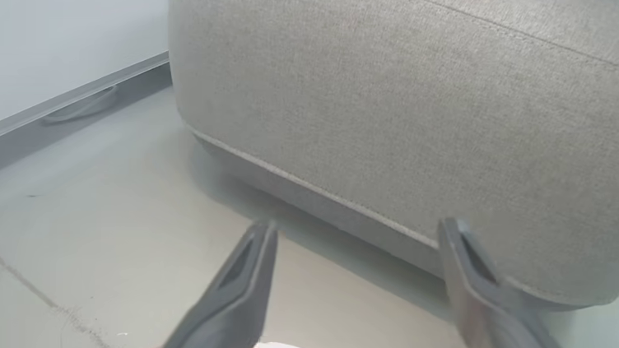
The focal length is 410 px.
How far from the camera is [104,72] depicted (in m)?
0.67

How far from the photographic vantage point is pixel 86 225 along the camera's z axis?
534 millimetres

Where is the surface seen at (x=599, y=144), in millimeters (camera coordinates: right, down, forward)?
(204, -21, 261)

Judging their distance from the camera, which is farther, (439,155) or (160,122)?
(160,122)

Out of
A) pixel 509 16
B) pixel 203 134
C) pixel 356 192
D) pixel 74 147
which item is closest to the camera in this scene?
pixel 509 16

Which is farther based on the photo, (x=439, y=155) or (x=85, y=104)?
(x=85, y=104)

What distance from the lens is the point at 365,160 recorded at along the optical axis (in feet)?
1.24

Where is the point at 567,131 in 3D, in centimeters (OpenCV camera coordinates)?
(18.4, -3.1, 26.8)

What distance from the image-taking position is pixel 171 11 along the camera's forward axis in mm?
447

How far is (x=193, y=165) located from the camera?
2.062ft

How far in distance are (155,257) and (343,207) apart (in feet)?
0.77

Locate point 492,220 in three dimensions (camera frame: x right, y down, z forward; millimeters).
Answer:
(158, 40, 334)

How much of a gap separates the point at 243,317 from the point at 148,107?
716 millimetres

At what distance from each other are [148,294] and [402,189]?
0.30 metres

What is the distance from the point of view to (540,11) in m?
0.28

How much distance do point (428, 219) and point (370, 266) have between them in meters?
0.16

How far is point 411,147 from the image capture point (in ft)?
1.12

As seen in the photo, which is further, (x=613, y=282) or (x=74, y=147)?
(x=74, y=147)

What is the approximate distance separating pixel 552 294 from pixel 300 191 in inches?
10.92

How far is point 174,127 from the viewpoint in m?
0.70

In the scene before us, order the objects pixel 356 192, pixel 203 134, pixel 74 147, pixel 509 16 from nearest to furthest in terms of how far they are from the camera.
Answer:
pixel 509 16, pixel 356 192, pixel 203 134, pixel 74 147

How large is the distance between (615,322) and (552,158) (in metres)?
0.34

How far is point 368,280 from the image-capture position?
0.49 metres
